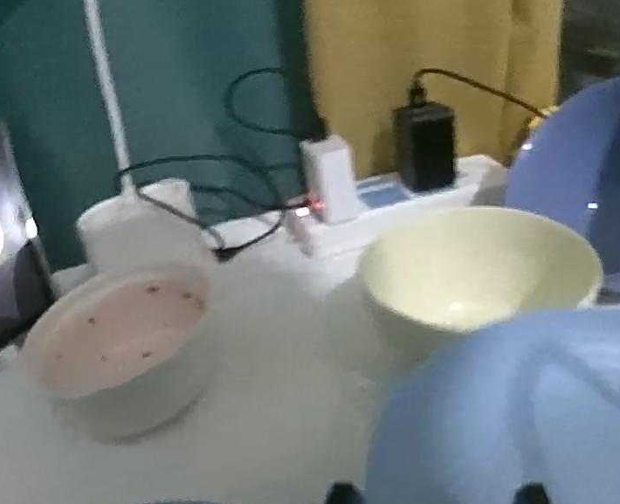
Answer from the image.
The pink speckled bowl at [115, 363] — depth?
33 centimeters
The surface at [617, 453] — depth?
15 centimeters
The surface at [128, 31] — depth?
37 centimeters
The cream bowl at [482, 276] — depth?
30 centimeters
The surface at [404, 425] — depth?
15 centimeters
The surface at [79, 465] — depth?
26 centimeters
